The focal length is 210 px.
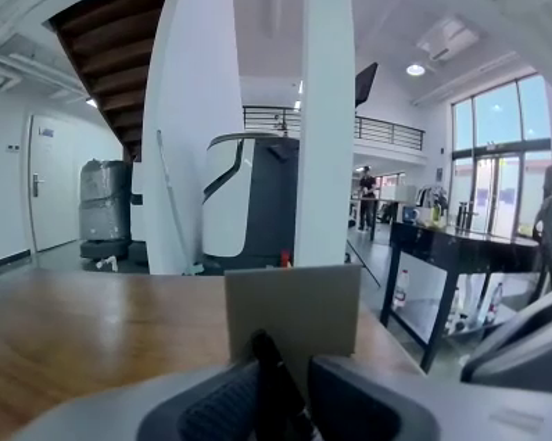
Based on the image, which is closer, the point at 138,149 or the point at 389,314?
the point at 389,314

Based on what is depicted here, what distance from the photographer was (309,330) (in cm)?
10.9

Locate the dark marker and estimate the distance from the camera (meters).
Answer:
[275, 397], 0.081 meters

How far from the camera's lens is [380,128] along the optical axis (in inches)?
248.63

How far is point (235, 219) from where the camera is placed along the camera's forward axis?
131.8 cm

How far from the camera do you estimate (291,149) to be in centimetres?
128.1

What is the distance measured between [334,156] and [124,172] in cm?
224.7

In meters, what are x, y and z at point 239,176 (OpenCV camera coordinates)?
(-0.229, -0.277, 1.314)

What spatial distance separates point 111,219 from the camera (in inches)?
74.51

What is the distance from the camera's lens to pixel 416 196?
6.449 meters

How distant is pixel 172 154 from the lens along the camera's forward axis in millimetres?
1220

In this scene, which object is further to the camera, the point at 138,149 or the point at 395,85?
the point at 395,85

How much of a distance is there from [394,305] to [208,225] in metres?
1.304

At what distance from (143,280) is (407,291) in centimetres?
136.8

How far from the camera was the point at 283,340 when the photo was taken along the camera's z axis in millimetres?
105

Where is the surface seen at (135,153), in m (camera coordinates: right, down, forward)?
(-2.073, -1.055, 2.790)

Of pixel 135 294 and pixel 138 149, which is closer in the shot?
pixel 135 294

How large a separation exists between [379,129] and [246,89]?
439.9 centimetres
